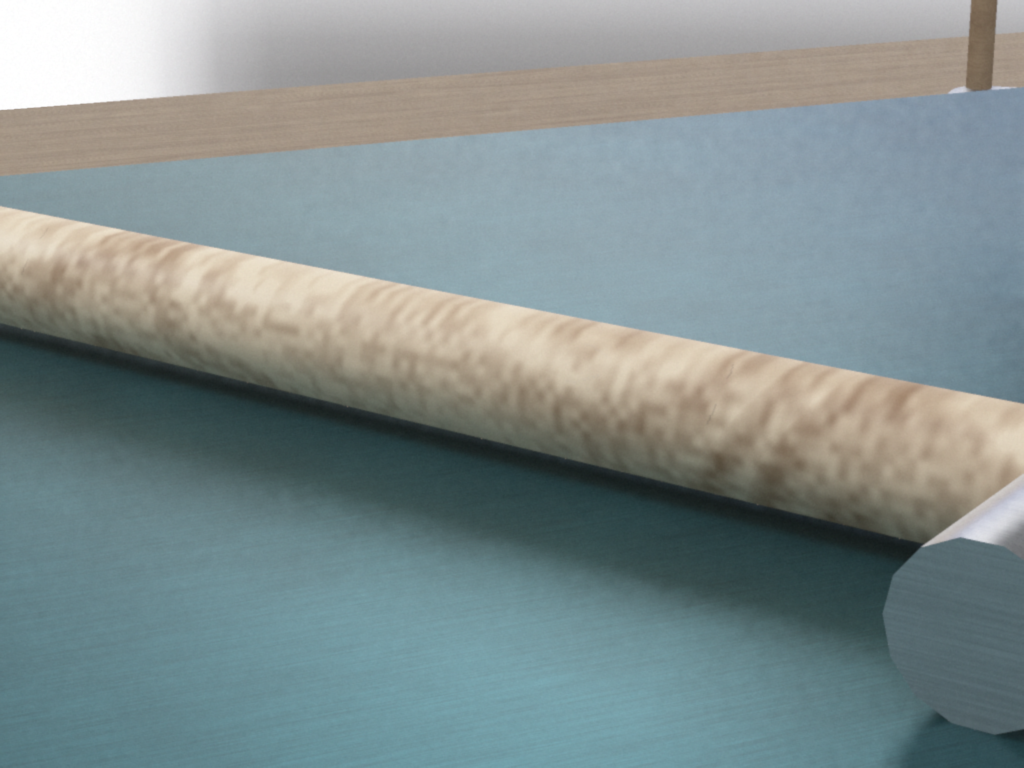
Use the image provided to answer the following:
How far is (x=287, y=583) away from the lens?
322 millimetres

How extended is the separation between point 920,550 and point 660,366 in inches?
3.33

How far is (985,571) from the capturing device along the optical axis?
0.268 meters

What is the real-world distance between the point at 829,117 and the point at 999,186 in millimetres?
107

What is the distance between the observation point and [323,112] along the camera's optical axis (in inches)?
183.38

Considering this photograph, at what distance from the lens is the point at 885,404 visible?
1.073 ft

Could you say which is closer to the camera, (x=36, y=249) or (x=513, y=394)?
(x=513, y=394)

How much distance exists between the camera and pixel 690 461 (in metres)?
0.345

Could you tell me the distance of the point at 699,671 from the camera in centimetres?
29.2

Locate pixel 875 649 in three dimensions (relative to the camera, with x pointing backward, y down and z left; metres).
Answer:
(-0.299, 0.038, -0.052)

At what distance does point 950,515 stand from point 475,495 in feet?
0.271

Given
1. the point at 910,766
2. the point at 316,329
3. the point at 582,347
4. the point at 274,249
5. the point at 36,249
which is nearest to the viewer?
the point at 910,766

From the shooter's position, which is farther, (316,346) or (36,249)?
(36,249)

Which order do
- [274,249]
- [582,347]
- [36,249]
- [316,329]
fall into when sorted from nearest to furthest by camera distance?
[582,347] → [316,329] → [36,249] → [274,249]

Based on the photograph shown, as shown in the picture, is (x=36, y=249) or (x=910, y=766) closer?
(x=910, y=766)

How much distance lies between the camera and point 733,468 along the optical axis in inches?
13.38

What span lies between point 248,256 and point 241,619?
11.8cm

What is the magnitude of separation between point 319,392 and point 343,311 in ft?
0.058

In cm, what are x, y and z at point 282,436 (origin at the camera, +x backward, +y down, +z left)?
(-38.7, 1.0, 4.2)

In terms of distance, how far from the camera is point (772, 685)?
0.944 ft

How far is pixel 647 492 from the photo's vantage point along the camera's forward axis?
35.8 cm

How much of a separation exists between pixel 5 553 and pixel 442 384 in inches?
3.24

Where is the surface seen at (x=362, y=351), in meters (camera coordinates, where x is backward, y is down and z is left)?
(-0.381, -0.006, 0.027)
